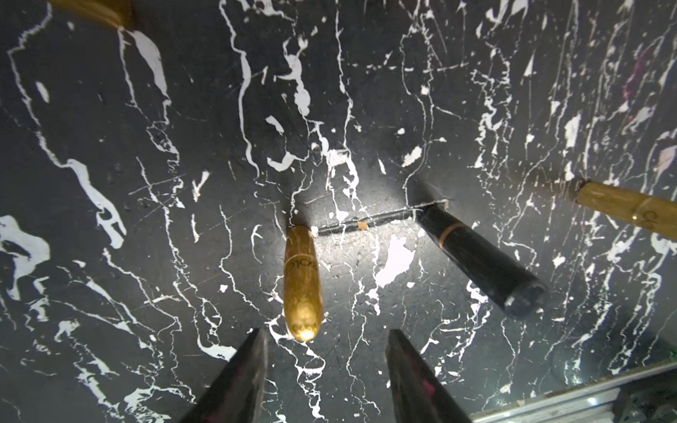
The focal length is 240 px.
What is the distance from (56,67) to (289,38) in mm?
110

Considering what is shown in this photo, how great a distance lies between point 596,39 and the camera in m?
0.145

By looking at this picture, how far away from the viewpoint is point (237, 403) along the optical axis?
6.1cm

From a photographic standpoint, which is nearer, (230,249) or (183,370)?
(230,249)

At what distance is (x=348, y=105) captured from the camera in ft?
0.445

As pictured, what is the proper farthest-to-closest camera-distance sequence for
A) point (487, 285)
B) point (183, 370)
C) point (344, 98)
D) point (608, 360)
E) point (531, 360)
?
point (608, 360) > point (531, 360) > point (183, 370) > point (344, 98) > point (487, 285)

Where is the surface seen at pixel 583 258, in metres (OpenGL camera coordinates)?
(0.209, -0.037, -0.214)

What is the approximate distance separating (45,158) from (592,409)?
0.572 meters

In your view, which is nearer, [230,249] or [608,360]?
[230,249]

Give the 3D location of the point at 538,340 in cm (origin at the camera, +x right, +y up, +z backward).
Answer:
(19.8, -11.9, -24.9)

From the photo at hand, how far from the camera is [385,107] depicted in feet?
0.458

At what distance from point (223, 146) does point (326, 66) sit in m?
0.070

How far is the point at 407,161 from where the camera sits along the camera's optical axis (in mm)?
154

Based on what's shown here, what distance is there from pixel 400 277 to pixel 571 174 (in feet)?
0.463

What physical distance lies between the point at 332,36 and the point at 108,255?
179 mm

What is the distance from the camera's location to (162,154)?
128 millimetres

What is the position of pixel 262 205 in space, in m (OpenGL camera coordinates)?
(-0.048, 0.004, -0.149)

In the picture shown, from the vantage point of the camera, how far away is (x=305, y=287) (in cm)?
11.2

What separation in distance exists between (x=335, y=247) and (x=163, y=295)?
12.2 centimetres

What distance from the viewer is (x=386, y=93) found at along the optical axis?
13.7 centimetres

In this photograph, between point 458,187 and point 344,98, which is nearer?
point 344,98

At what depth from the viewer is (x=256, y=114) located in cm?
12.9

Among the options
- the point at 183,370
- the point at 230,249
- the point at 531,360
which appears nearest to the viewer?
the point at 230,249
